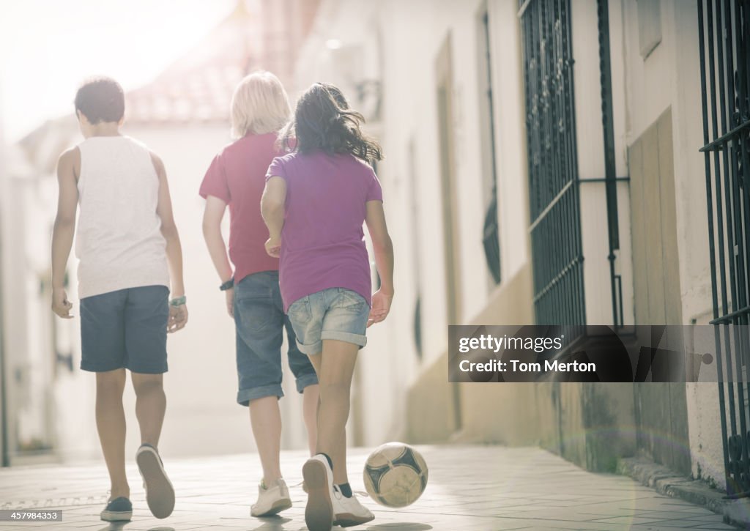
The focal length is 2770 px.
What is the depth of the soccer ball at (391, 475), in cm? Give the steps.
Endpoints: (395, 442), (395, 508)
Actual span ~ 23.1 cm
Span in the image = 508 - 442 = 66 px
Depth = focal length * actual span / span in the image = 2770 * 23.1 / 66 = 969.5 cm
